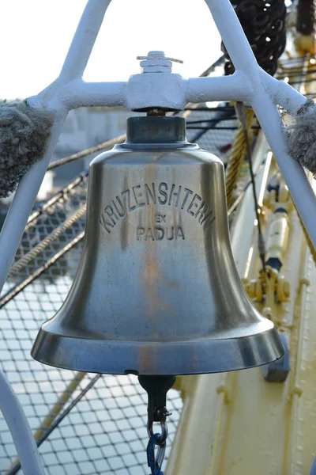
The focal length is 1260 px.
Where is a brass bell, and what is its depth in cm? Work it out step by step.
Position in the image: (157, 268)
Edge pixels: (155, 116), (157, 373)
Size in pixels = sqrt((157 - 155)^2 + (373 - 116)^2) = 257 px
Physical size: about 41.4 cm
Distance from the camera = focal length * physical size / size in pixels = 1260 * 41.4 / 257 = 203.0 cm
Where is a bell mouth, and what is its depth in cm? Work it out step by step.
Position in the image: (157, 353)
Edge pixels: (31, 355), (283, 353)
Size in pixels = sqrt((283 - 31)^2 + (355 - 353)^2) = 252 px
Physical size: about 38.7 cm
Distance from the camera = focal length * physical size / size in pixels = 1260 * 38.7 / 252 = 193.5 cm
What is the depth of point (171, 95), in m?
2.077
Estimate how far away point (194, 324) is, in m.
1.989
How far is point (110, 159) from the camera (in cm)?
207.5
